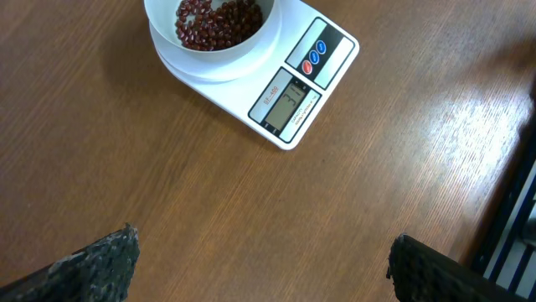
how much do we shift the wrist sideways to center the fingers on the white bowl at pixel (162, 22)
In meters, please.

Left 0.101 meters

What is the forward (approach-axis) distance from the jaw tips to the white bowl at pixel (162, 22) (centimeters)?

21.8 centimeters

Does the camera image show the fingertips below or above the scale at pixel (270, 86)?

Below

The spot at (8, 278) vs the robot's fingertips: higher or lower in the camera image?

Lower

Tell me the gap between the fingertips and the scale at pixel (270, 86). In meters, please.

0.226 meters

